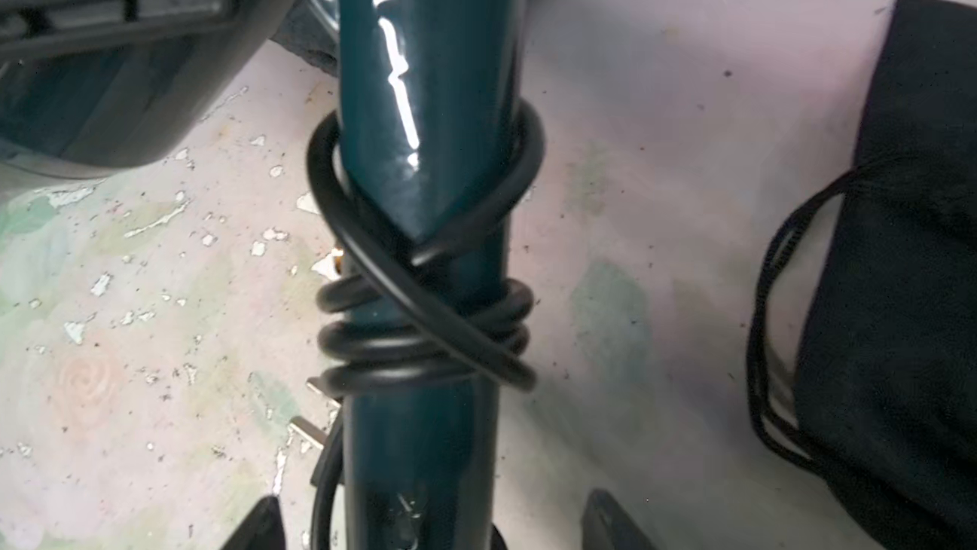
Move the jaws to point at the black pouch at <963, 426>: how far each way?
Answer: The gripper is lined up with the black pouch at <963, 426> once it moves 119 mm right and 1 mm up.
Along the approach axis, how far is the black pouch at <963, 426> ahead of the jaws?
Answer: The fingertips would draw even with the black pouch at <963, 426> after a forward move of 20 mm.
